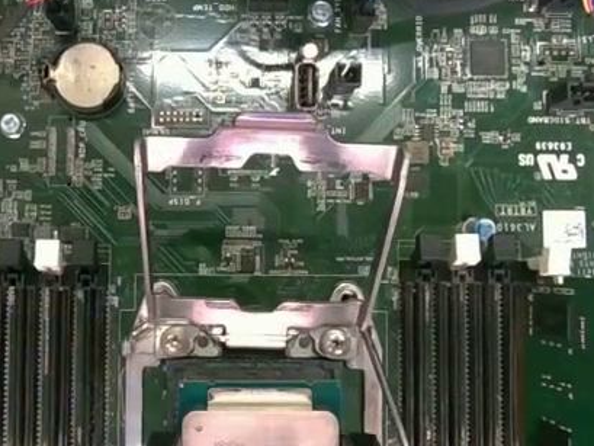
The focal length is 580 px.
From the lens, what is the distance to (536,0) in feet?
0.622

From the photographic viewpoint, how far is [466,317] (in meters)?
0.176

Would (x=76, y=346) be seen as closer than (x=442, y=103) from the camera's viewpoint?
Yes

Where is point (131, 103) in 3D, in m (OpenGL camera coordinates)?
(-0.051, 0.036, -0.172)

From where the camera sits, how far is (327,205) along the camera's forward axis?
6.96 inches

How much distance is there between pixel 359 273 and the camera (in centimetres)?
17.6

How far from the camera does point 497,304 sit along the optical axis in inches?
6.93

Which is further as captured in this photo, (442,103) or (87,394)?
(442,103)

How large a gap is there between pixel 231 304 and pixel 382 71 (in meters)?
0.085

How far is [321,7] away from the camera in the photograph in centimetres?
18.0

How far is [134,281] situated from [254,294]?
36 mm

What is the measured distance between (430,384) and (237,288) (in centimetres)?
6.3

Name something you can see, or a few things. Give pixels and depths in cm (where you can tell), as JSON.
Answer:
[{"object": "thin wire locking lever", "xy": [392, 408]}, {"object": "cpu cover", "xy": [265, 148]}, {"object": "green motherboard", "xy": [464, 167], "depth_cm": 18.3}]

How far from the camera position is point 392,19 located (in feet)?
0.603

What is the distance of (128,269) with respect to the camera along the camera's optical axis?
16.8 cm

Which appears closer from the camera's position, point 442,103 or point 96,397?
point 96,397

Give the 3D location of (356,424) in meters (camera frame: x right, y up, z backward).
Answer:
(0.017, -0.059, -0.172)

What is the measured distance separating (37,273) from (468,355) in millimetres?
128
